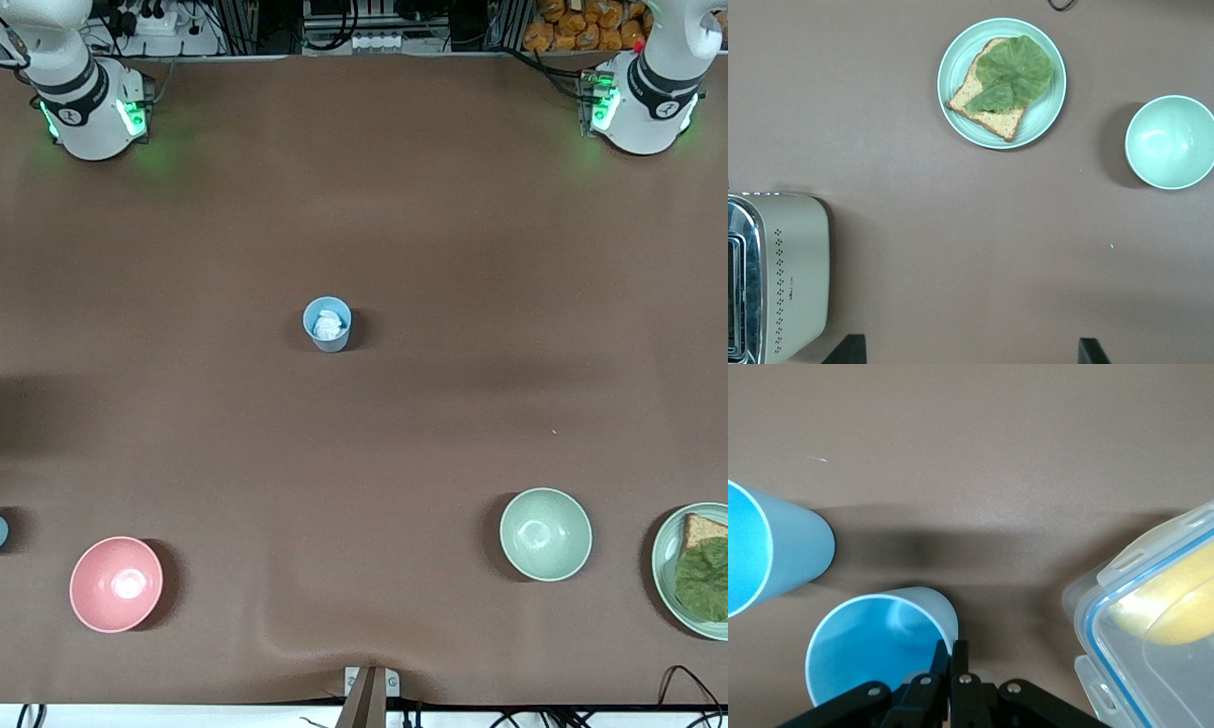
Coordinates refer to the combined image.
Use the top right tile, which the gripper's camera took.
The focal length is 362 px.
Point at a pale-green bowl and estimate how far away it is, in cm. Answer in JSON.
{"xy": [1171, 142], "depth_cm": 55.6}
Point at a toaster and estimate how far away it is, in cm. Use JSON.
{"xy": [760, 282], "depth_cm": 43.9}
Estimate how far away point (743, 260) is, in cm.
43.7
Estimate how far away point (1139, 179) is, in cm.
57.5
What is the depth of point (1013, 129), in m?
0.56
